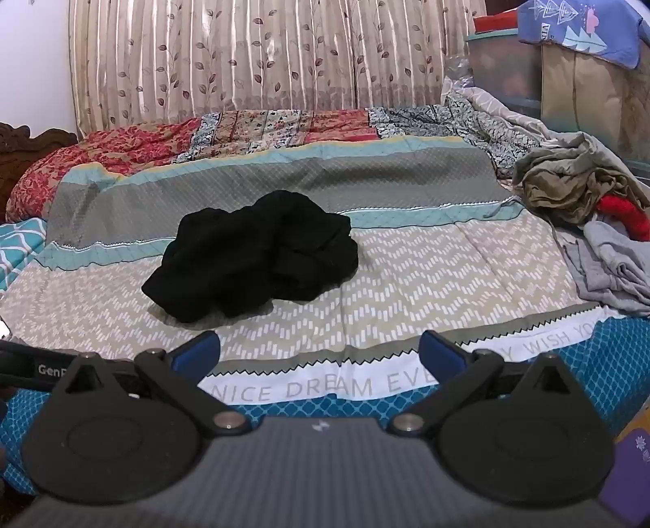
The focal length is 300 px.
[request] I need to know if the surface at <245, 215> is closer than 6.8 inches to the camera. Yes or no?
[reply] No
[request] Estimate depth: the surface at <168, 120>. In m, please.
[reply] The surface at <168, 120> sits about 1.214 metres away.
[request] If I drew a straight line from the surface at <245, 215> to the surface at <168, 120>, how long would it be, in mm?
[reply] 1212 millimetres
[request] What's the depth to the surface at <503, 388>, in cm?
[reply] The depth is 7.4 centimetres.
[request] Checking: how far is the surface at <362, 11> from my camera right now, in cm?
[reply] I'd say 102.6 centimetres.
